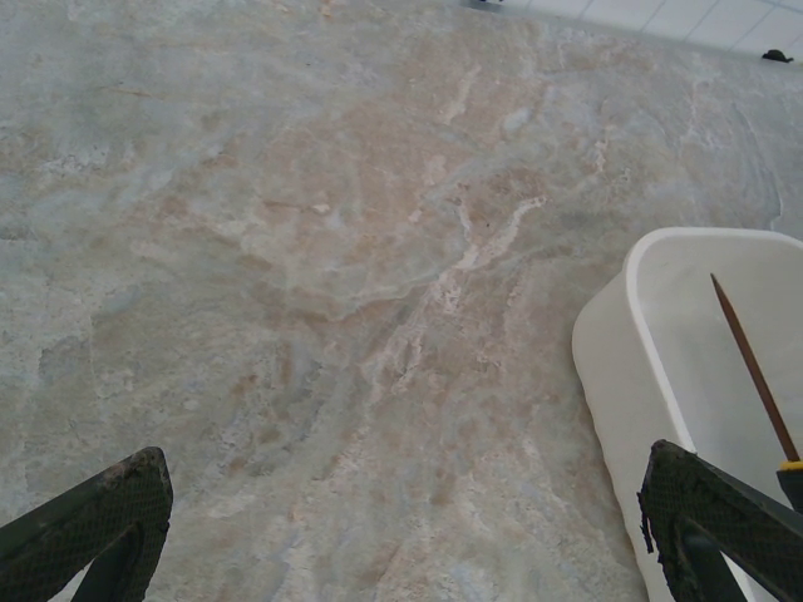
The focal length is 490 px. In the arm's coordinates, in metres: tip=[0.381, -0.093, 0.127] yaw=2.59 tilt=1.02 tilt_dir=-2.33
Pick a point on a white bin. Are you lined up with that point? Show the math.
White bin: pixel (661, 370)
Spot straight below the gripper: (312, 524)
Offset right in the picture ≈ 0.129 m
Offset up in the picture ≈ 0.054 m
Picture right, in the arm's axes = (cos(yaw), sin(yaw)) = (cos(2.59), sin(2.59)) = (-0.852, 0.524)
Picture up, in the arm's axes = (-sin(yaw), cos(yaw)) = (-0.524, -0.852)
Move = offset right × picture right + offset up × picture up = 0.129 × (-0.852, 0.524) + 0.054 × (-0.524, -0.852) = (-0.138, 0.022) m
Target = tip + move = (0.381, -0.093) + (-0.138, 0.022) = (0.243, -0.071) m
Distance to move = √((-0.138)² + 0.022²) = 0.140 m
Lined up (within 0.02 m)? 0.140 ≥ 0.02, so no
